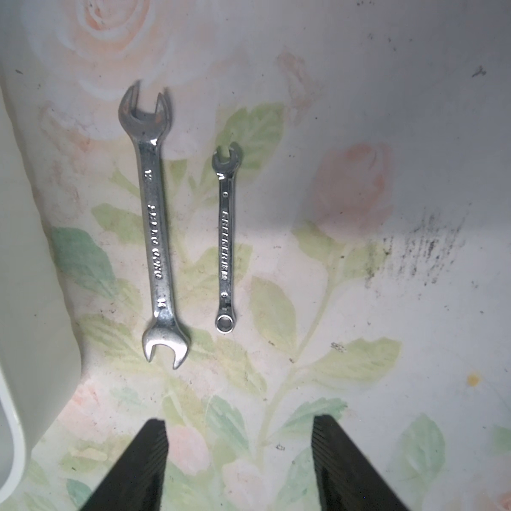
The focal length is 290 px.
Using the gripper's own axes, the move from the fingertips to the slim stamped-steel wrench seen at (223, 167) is 0.005 m left, 0.061 m up and 0.098 m forward.
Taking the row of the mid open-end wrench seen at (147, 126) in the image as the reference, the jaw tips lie below it.
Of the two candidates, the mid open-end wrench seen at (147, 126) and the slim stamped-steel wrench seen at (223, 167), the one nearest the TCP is the slim stamped-steel wrench.
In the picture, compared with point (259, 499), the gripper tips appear higher.
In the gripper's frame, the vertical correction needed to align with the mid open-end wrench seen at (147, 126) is 0.080 m up.
